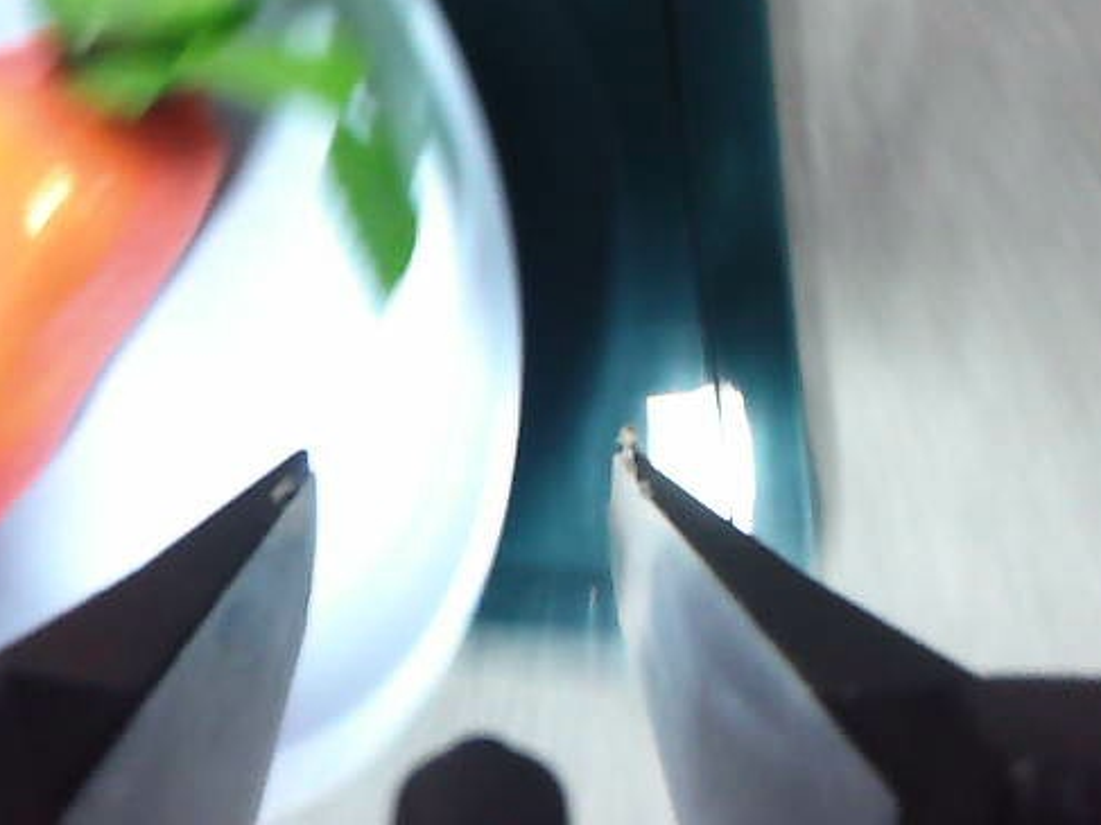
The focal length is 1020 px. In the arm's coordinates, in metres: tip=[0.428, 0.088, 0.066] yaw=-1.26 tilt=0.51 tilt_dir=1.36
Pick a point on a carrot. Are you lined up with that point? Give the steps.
Carrot: pixel (64, 209)
Going straight down, the gripper lands at: (598, 427)
Gap right in the picture ≈ -0.068 m
Gap up in the picture ≈ 0.036 m
Picture right, in the arm's axes = (cos(yaw), sin(yaw)) = (cos(-1.26), sin(-1.26)) = (0.306, -0.952)
Picture up, in the arm's axes = (-sin(yaw), cos(yaw)) = (0.952, 0.306)
Move = gap right · picture right + gap up · picture up = -0.068 · (0.306, -0.952) + 0.036 · (0.952, 0.306) = (0.013, 0.076) m
Goal = tip + move = (0.428, 0.088) + (0.013, 0.076) = (0.441, 0.164) m
Distance to move = √(0.013² + 0.076²) = 0.077 m
Lined up (within 0.02 m)? 0.077 ≥ 0.02, so no
